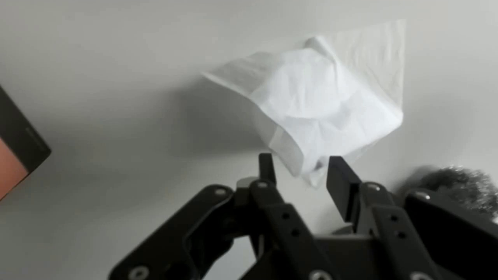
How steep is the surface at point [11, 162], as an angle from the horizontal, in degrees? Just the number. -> 86
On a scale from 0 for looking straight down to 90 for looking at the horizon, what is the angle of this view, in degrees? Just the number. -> 28
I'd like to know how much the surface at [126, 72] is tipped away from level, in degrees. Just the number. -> 0
